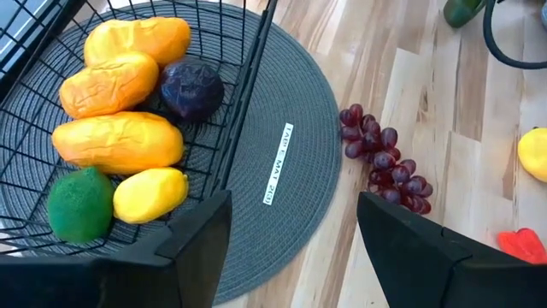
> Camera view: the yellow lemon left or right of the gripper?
That's left.
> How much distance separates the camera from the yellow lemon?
It's 0.244 m away.
